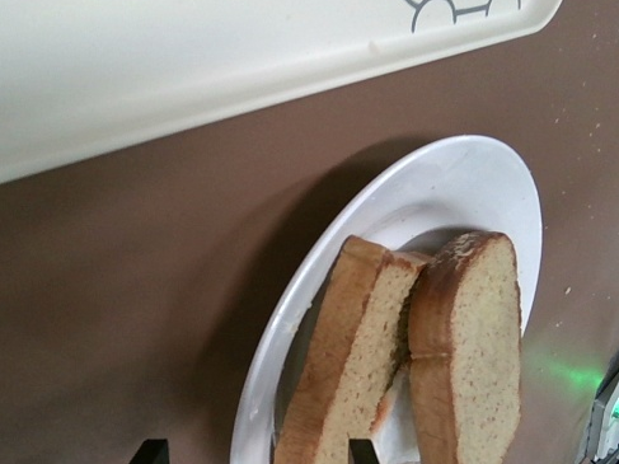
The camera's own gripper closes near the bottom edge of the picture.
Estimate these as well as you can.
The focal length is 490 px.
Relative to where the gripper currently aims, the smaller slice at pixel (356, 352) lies 4 centimeters to the right and 3 centimeters up.
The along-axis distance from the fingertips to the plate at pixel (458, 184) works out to 7 centimeters.
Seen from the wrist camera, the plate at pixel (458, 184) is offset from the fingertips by 9 centimeters to the right.
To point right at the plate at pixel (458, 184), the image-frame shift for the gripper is up.
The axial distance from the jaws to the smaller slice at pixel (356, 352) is 2 centimeters.
